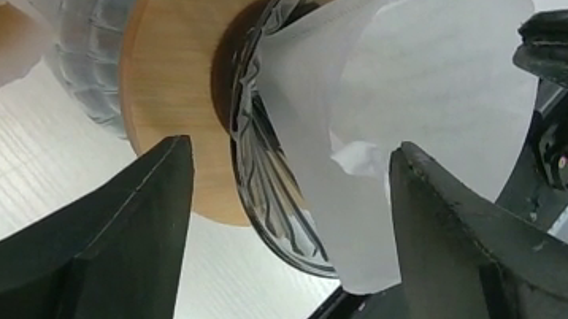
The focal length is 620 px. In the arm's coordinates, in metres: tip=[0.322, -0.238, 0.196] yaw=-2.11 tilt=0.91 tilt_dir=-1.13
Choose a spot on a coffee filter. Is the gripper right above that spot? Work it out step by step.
Coffee filter: at (429, 94)
Going straight down, the gripper lands at: (236, 137)
Offset right in the image ~ 0.043 m
Offset up in the image ~ 0.012 m
Image right, in the arm's axes = (cos(yaw), sin(yaw)) = (cos(-2.11), sin(-2.11)) = (-0.513, -0.858)
Image up, in the arm's axes = (-sin(yaw), cos(yaw)) = (0.858, -0.513)
Move = offset right * image right + offset up * image up = 0.043 * (-0.513, -0.858) + 0.012 * (0.858, -0.513) = (-0.012, -0.043) m
New position = tip + move = (0.322, -0.238) + (-0.012, -0.043) = (0.310, -0.281) m
Distance to move = sqrt((-0.012)**2 + (-0.043)**2) = 0.045 m
Lined up (within 0.02 m)? 0.045 >= 0.02, so no
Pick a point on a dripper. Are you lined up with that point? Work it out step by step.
Dripper: at (267, 180)
Going straight down, the gripper lands at: (236, 137)
Offset right in the image ~ 0.008 m
Offset up in the image ~ -0.014 m
Image right, in the arm's axes = (cos(yaw), sin(yaw)) = (cos(-2.11), sin(-2.11)) = (-0.513, -0.858)
Image up, in the arm's axes = (-sin(yaw), cos(yaw)) = (0.858, -0.513)
Move = offset right * image right + offset up * image up = 0.008 * (-0.513, -0.858) + (-0.014) * (0.858, -0.513) = (-0.016, 0.000) m
New position = tip + move = (0.322, -0.238) + (-0.016, 0.000) = (0.306, -0.238) m
Distance to move = sqrt((-0.016)**2 + 0.000**2) = 0.016 m
Lined up (within 0.02 m)? 0.016 < 0.02, so yes
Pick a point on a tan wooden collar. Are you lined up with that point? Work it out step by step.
Tan wooden collar: at (189, 37)
Going straight down, the gripper lands at: (236, 137)
Offset right in the image ~ 0.008 m (as if seen from straight overhead; perspective puts the point's pixel left of the landing spot)
Offset up in the image ~ 0.024 m
Image right, in the arm's axes = (cos(yaw), sin(yaw)) = (cos(-2.11), sin(-2.11)) = (-0.513, -0.858)
Image up, in the arm's axes = (-sin(yaw), cos(yaw)) = (0.858, -0.513)
Move = offset right * image right + offset up * image up = 0.008 * (-0.513, -0.858) + 0.024 * (0.858, -0.513) = (0.016, -0.019) m
New position = tip + move = (0.322, -0.238) + (0.016, -0.019) = (0.338, -0.257) m
Distance to move = sqrt(0.016**2 + (-0.019)**2) = 0.025 m
Lined up (within 0.02 m)? 0.025 >= 0.02, so no
